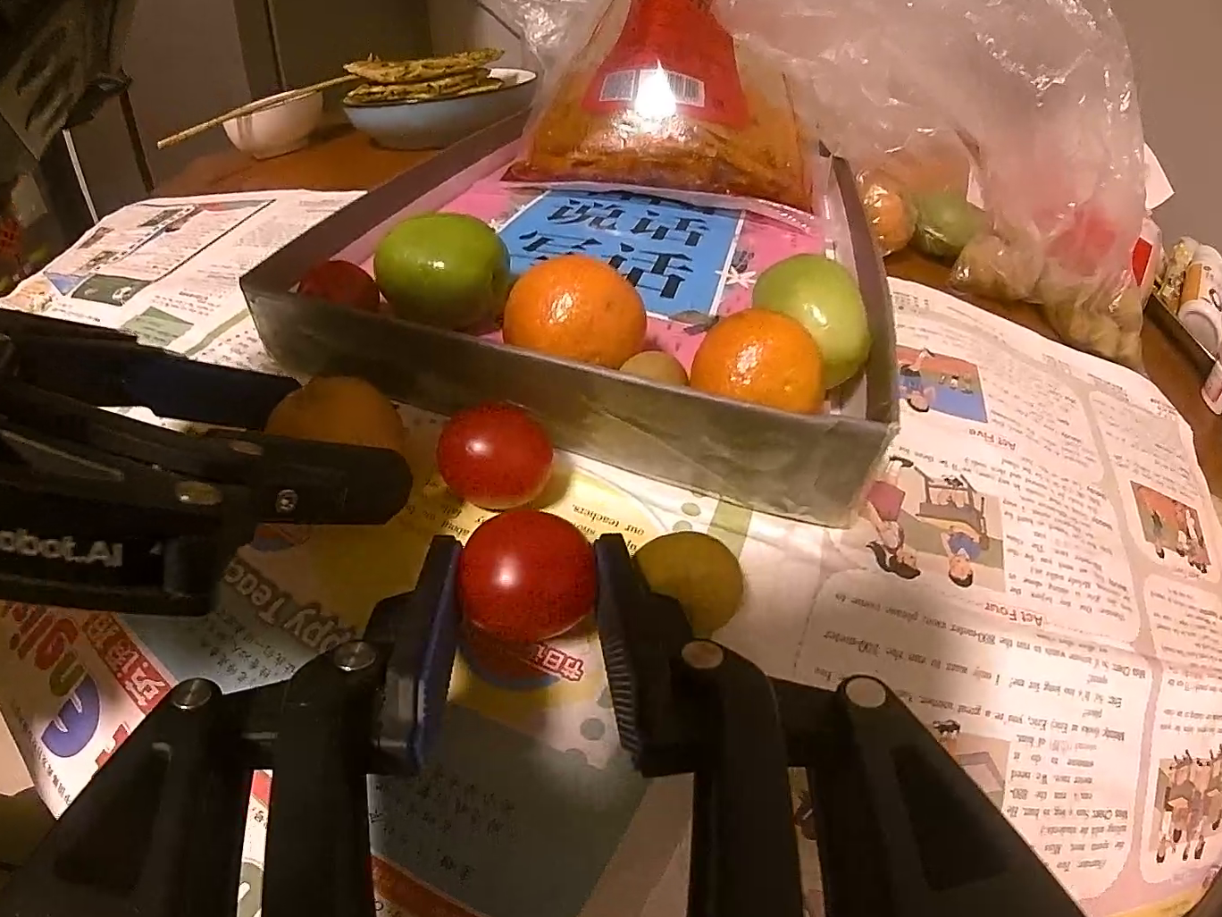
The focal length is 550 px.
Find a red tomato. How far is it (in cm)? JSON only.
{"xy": [529, 567], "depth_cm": 10.5}
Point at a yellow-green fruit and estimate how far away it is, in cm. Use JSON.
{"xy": [693, 567], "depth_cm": 11.2}
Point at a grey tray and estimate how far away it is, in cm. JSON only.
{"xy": [762, 459], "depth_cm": 13.1}
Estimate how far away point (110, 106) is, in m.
0.87
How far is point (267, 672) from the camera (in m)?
0.12
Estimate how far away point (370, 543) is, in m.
0.15
